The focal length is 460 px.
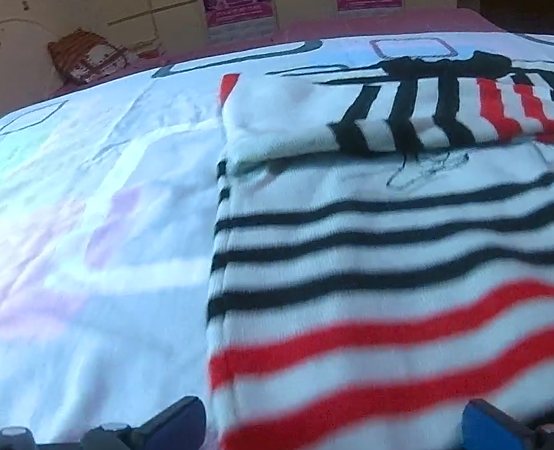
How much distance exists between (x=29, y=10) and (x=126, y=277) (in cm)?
183.7

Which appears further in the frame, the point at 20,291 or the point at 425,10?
the point at 425,10

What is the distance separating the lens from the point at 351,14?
2.459 m

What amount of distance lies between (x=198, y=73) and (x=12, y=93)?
3.928 feet

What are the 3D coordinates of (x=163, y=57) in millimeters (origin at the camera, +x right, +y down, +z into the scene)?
(-577, -842, 2149)

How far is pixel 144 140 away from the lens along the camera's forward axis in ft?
1.289

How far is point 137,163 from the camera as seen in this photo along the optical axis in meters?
0.350

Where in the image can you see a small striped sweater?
(470, 269)

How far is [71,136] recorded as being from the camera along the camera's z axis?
439 mm

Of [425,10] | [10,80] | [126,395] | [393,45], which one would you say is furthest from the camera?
[425,10]

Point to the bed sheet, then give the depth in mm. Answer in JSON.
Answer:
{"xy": [23, 258], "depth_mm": 241}

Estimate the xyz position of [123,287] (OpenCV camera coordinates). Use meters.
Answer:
(-0.073, 0.028, 0.210)

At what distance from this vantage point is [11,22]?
1.385m

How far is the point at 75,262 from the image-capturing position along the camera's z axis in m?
0.229

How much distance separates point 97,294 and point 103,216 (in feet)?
0.274

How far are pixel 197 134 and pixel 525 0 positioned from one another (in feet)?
10.858

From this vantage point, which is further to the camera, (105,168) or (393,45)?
(393,45)

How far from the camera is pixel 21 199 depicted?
1.047 ft

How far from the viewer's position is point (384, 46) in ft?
1.859
